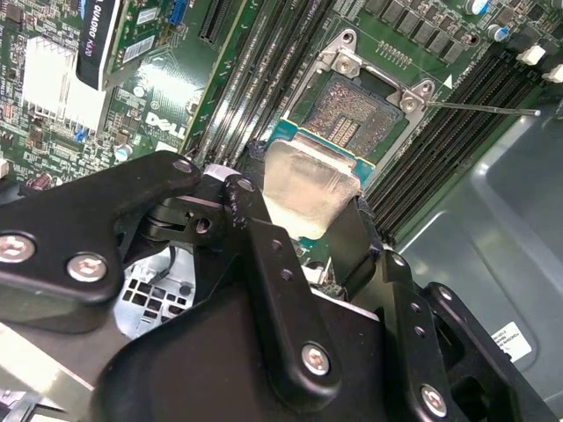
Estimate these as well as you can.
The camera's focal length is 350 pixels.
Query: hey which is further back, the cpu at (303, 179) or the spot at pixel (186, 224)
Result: cpu at (303, 179)
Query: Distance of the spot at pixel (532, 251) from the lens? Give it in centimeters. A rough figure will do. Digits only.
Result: 18
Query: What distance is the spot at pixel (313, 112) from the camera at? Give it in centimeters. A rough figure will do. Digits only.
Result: 21
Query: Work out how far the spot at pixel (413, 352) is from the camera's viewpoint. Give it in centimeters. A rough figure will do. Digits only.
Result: 8
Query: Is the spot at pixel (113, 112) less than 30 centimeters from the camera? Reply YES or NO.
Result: YES
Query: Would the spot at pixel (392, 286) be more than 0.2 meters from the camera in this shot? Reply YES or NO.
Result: NO
